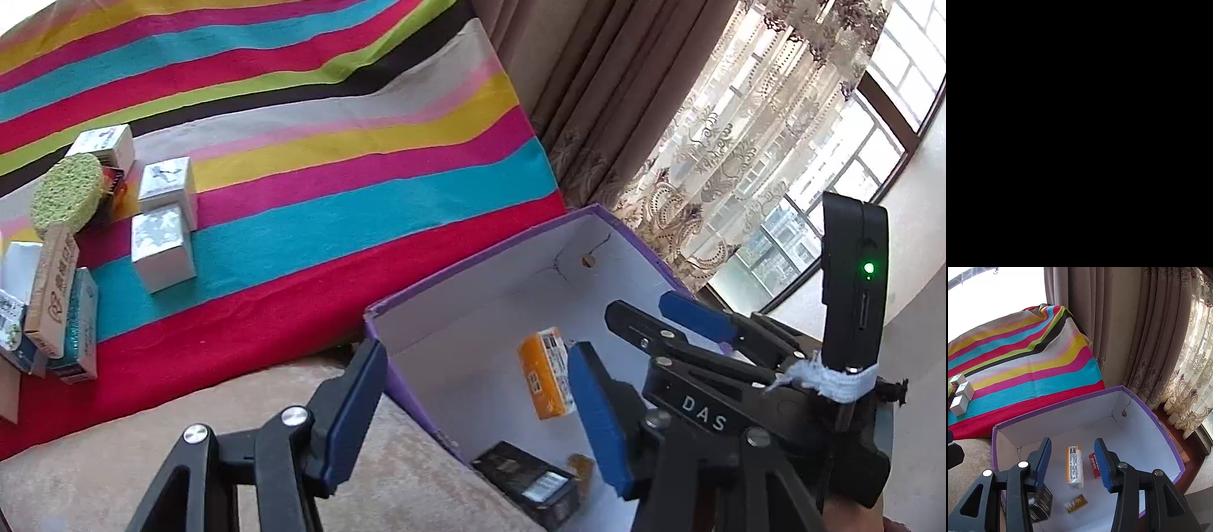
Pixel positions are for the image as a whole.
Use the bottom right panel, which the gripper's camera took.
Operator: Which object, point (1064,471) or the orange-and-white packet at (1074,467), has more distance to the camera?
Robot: point (1064,471)
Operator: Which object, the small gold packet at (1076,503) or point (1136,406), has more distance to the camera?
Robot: point (1136,406)
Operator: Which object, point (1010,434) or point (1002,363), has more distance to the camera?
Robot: point (1002,363)
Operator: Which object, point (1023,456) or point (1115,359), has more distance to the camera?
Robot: point (1115,359)
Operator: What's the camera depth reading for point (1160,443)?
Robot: 0.212m
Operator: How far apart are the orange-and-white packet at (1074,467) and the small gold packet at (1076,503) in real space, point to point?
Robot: 0.102m
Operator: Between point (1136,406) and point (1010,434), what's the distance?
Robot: 0.285m
